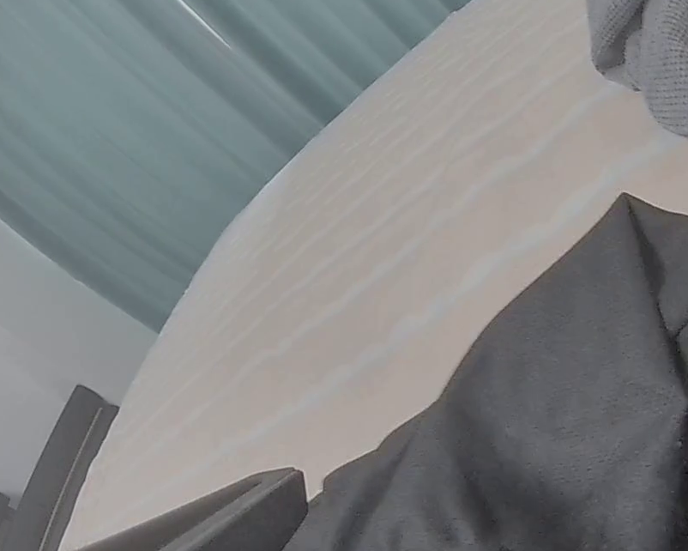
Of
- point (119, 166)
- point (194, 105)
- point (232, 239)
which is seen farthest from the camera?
point (119, 166)

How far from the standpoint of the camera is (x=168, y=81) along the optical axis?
1.56 m

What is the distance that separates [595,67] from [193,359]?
0.61m

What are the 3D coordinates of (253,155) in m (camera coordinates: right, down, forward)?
(-0.353, -0.440, 1.699)

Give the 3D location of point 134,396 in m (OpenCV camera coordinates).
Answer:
(-0.461, 0.254, 0.964)

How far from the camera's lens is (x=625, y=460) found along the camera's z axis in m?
0.09

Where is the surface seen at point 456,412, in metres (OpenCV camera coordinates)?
(0.036, 0.047, 0.144)

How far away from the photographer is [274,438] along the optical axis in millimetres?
296

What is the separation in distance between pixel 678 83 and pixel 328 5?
53.37 inches

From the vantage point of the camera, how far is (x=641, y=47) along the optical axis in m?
0.16

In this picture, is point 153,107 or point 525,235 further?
point 153,107

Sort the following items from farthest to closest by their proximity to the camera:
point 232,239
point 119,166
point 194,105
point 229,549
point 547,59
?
point 119,166
point 194,105
point 232,239
point 547,59
point 229,549

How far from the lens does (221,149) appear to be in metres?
1.71

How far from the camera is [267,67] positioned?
4.700ft

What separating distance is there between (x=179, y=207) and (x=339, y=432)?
189.4 cm

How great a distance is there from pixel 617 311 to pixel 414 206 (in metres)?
0.23

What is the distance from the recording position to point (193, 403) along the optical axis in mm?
517

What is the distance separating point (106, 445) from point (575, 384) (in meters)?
1.06

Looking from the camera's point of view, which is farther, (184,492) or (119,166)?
(119,166)

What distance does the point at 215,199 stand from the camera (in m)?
1.88

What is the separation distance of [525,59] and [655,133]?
0.734ft

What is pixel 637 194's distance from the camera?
15.1cm

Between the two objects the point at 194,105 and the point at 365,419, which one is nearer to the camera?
the point at 365,419
